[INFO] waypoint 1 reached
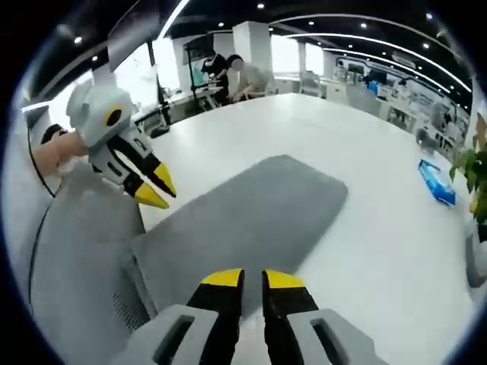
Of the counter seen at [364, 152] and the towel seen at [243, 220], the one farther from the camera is the counter.
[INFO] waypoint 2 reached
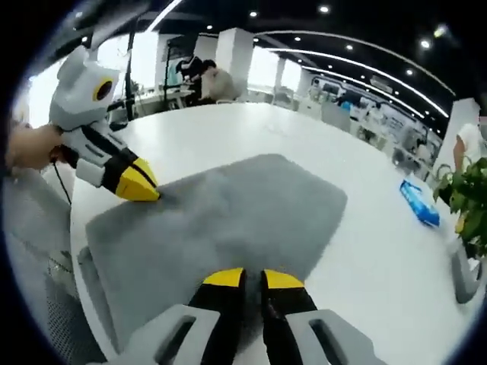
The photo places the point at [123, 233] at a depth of 133 mm.
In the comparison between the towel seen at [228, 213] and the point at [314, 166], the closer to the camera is the towel seen at [228, 213].
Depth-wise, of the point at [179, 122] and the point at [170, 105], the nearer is the point at [179, 122].
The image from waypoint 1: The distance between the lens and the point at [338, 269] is 164 mm.
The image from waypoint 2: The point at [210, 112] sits 628 mm from the camera.
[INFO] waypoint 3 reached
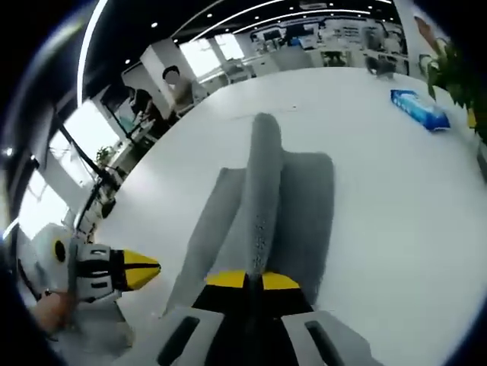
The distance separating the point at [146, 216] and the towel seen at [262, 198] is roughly 312 mm.
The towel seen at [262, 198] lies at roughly 125 mm from the camera.
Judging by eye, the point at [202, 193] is 278 mm from the camera.
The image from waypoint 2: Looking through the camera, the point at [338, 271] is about 140 mm away.
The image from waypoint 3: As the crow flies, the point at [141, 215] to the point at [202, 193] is 195 mm.
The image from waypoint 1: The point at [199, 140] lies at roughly 482 mm from the camera.
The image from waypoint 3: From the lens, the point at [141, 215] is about 326 mm away.
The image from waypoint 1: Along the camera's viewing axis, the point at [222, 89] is 2036 mm out.
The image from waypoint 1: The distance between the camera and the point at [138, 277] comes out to 166 mm.
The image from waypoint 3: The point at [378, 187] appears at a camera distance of 157 mm.
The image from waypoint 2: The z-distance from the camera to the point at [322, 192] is 249 mm.
